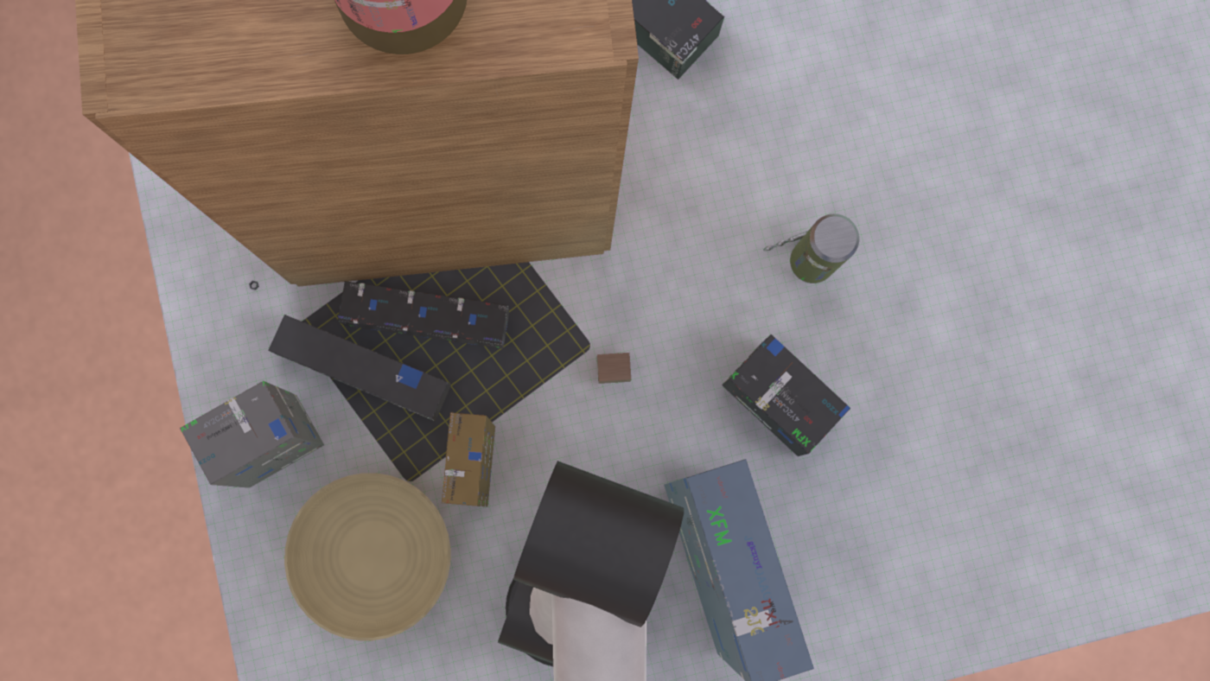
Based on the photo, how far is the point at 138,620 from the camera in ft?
7.57

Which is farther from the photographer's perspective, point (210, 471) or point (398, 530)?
point (398, 530)

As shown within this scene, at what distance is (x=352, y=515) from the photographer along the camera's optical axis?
1.43 m

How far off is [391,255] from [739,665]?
21.77 inches

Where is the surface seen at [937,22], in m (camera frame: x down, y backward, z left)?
(-0.381, -1.531, -0.398)

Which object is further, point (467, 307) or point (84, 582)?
point (84, 582)

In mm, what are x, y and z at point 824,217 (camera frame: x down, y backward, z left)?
(-131, -1360, -234)

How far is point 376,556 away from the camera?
1426 mm

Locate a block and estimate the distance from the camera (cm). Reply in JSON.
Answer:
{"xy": [614, 367], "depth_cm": 143.8}

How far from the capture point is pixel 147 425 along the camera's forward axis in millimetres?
2356

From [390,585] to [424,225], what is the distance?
0.43m

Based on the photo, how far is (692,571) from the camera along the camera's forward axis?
4.649 feet

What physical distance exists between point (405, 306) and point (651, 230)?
0.974ft

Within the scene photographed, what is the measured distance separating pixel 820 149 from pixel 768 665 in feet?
2.10

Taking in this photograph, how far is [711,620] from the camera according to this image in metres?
1.36

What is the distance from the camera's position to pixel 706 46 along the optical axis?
150.3 cm

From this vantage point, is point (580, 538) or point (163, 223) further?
point (163, 223)

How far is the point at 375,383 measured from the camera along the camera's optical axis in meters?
1.42
